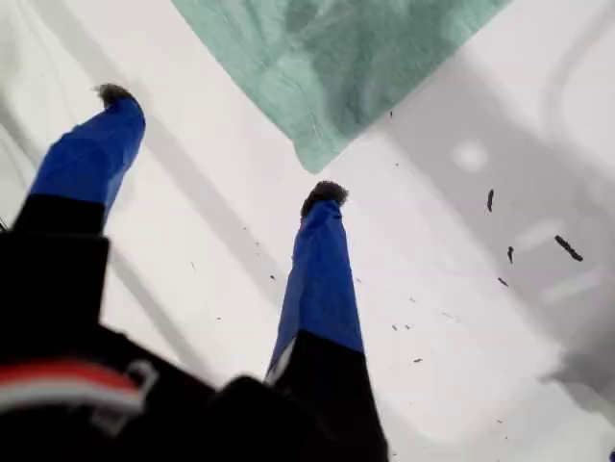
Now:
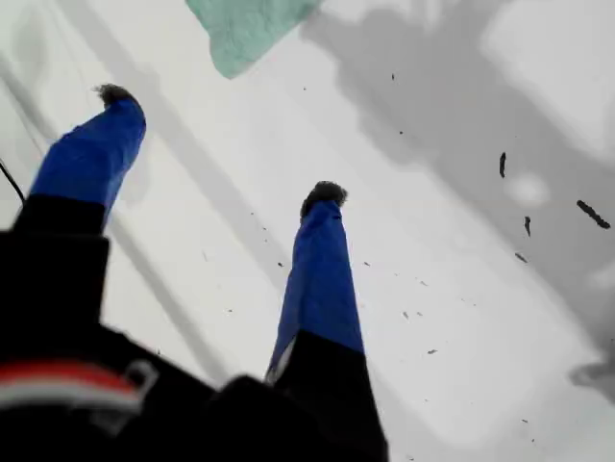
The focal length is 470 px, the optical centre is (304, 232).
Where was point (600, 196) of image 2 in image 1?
[575, 232]
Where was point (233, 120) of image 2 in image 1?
[228, 142]
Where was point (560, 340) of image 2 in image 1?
[536, 352]
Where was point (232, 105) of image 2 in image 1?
[228, 128]
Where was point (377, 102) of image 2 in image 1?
[374, 137]
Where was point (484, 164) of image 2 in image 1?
[473, 198]
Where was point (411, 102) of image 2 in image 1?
[407, 140]
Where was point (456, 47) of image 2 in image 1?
[451, 96]
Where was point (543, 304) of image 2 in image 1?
[522, 321]
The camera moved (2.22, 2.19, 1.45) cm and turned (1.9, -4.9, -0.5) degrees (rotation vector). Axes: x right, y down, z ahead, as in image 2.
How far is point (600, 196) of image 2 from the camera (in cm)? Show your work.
In image 1: (575, 232)
Lens distortion: small
Without the rotation = (575, 232) rotated by (-1.9, 4.9, 0.5) degrees = (632, 251)
Disparity in y = 251 − 196 = 55 px
Pixels from centre = 251 − 232 = 19 px
Depth = (focal length × move down − pixels from centre × move ahead) ÷ disparity = (470 × 2.19 − 19 × 1.45) ÷ 55 = (1029.3 − 27.55) ÷ 55 = 1001.75 ÷ 55 = 18.2 cm
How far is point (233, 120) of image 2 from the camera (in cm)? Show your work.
In image 1: (228, 142)
Lens distortion: small
Without the rotation = (228, 142) rotated by (-1.9, 4.9, 0.5) degrees = (270, 158)
Disparity in y = 158 − 120 = 38 px
Pixels from centre = 158 − 232 = -74 px
Depth = (focal length × move down − pixels from centre × move ahead) ÷ disparity = (470 × 2.19 − (-74) × 1.45) ÷ 38 = (1029.3 − (-107.3)) ÷ 38 = 1136.6 ÷ 38 = 29.9 cm
